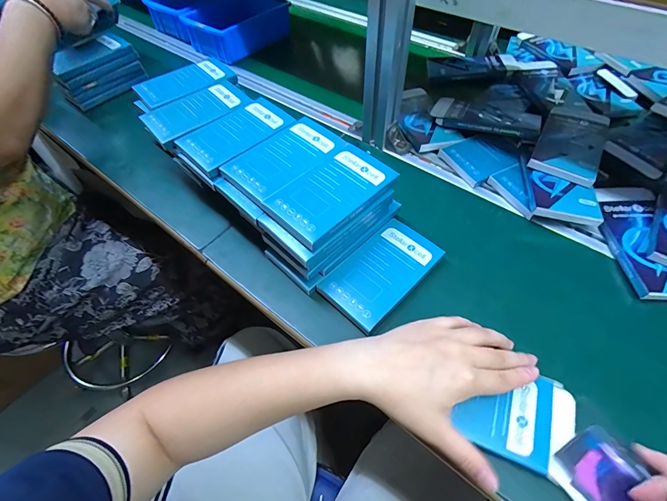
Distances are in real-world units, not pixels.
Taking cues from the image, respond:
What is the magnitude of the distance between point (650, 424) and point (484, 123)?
0.403 m

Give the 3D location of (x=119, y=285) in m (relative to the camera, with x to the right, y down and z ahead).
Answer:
(-0.382, 0.062, 0.604)

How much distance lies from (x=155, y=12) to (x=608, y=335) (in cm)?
98.6

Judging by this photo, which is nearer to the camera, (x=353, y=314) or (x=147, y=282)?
(x=353, y=314)

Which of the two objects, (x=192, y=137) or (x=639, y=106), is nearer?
(x=192, y=137)

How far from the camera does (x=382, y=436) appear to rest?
1.799 feet

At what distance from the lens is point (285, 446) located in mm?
510

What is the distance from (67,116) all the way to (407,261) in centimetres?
62.8

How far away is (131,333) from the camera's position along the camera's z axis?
967mm

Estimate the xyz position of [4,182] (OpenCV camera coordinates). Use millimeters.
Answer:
(-536, -110, 554)

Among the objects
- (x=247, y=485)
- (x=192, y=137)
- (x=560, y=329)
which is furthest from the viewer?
(x=247, y=485)

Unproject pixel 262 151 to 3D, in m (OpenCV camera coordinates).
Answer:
(-0.084, -0.117, 0.403)

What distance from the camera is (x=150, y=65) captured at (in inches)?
25.73

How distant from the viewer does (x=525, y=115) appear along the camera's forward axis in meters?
0.528

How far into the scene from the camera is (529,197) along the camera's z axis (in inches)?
16.85

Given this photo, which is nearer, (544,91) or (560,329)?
(560,329)

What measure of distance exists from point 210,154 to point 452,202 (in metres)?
0.317

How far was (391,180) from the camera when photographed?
0.373m

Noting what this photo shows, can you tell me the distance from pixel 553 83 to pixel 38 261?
3.004 ft

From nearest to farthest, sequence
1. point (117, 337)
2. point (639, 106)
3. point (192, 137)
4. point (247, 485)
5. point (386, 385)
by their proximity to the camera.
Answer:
point (386, 385), point (192, 137), point (247, 485), point (639, 106), point (117, 337)

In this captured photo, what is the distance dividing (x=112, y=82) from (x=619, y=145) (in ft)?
2.717

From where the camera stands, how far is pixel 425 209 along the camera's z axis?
0.446 meters

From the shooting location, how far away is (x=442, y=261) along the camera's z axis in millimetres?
397
